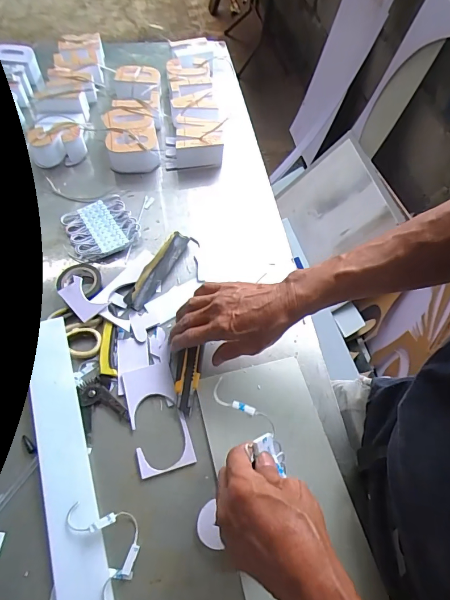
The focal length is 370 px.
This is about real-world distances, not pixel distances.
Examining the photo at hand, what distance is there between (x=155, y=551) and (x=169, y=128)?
654 millimetres

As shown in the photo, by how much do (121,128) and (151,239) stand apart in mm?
216

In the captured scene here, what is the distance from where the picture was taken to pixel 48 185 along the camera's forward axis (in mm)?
626

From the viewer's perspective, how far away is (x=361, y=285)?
39.3 cm

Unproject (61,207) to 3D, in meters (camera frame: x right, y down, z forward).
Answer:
(-0.265, -0.150, 0.606)

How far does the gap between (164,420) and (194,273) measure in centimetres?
21.7

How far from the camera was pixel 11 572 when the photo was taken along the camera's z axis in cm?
37.7

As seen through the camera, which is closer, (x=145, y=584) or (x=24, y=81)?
(x=145, y=584)

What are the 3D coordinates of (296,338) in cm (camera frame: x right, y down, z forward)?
(10.0, 5.4, 51.8)

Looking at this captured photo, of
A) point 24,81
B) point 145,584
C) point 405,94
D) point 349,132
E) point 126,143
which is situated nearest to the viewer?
point 145,584

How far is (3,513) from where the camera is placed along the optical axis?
1.311 ft

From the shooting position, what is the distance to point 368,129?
1.322m

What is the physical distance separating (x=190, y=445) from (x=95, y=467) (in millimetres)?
108

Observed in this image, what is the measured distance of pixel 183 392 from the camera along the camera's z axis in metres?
0.459

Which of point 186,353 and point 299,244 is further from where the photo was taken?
point 299,244

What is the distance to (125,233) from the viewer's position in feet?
1.899

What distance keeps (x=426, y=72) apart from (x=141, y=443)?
1309 millimetres

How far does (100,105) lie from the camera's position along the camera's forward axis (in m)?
0.732

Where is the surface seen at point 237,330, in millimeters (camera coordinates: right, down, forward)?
(14, 34, 415)

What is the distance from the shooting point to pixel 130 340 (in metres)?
0.498

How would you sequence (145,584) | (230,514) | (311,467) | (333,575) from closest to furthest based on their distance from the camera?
(333,575), (230,514), (145,584), (311,467)

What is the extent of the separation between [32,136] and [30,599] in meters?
0.628
